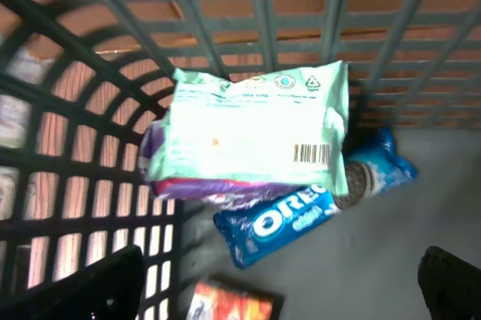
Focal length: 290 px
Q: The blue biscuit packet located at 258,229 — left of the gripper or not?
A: yes
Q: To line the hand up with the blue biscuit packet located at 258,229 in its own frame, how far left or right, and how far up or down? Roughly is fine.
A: 2 centimeters to the left / 11 centimeters down
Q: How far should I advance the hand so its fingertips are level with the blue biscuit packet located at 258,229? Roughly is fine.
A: 15 centimeters
